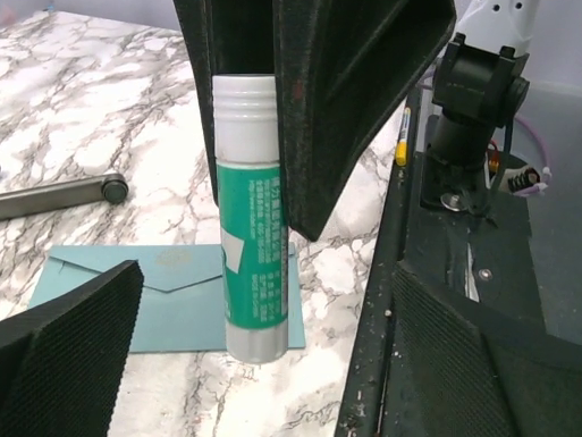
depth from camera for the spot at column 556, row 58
about 0.699 metres
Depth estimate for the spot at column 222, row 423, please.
about 0.296 metres
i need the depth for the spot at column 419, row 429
about 0.304 metres
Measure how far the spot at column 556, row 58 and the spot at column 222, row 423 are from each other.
about 0.729 metres
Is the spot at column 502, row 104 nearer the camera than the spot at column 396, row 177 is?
yes
